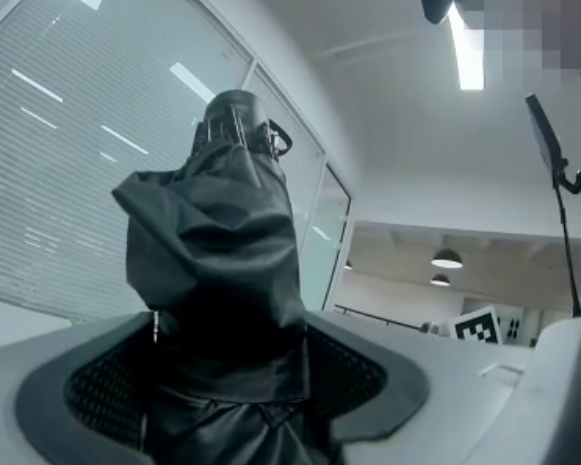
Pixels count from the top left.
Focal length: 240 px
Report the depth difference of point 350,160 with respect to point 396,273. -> approximately -3.01 metres
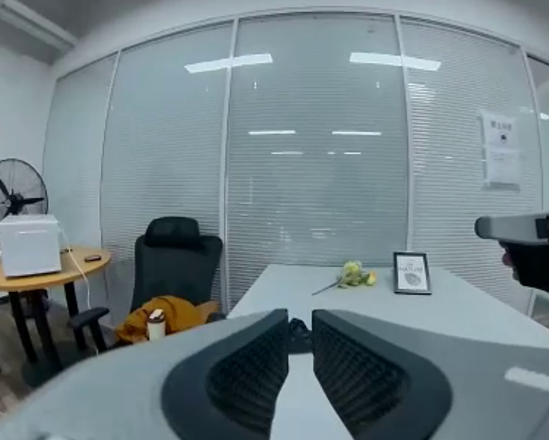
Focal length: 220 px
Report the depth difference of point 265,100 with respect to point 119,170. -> approximately -0.25 metres
